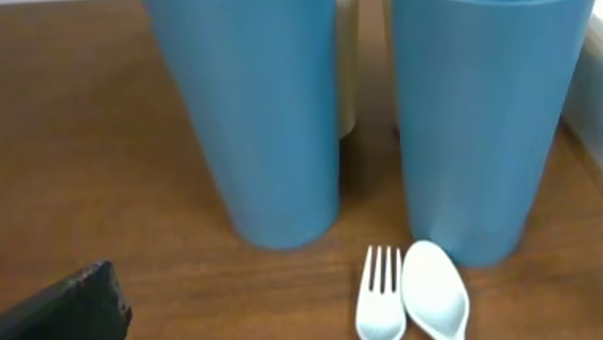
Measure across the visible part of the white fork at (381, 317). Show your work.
Actual size ~ 2.5 cm
Edges: (356, 317), (405, 317)
Size in the image = 405 - 356 = 49 px
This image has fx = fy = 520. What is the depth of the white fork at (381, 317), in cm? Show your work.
Distance = focal length * actual size / size in the image = 520 * 2.5 / 49 = 26.5 cm
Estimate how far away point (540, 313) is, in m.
0.27
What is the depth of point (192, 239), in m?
0.31
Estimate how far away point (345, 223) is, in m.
0.32
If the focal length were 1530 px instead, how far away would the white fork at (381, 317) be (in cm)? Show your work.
Distance = focal length * actual size / size in the image = 1530 * 2.5 / 49 = 78.1 cm
